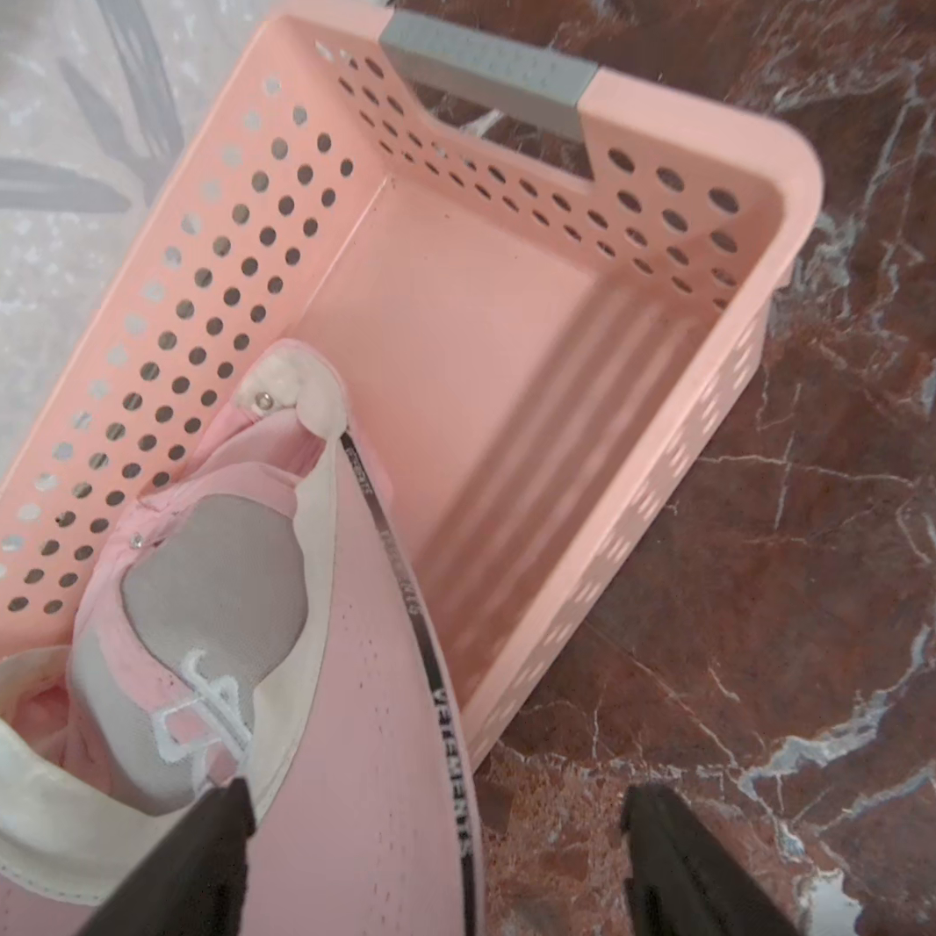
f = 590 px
* **the pink basket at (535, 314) vert. offset from the tool axis, wrist cam:** Up 3.9 centimeters.
* **gripper advance to level with the pink basket:** 16.8 centimeters.
* **the pink basket left/right of gripper:** Right.
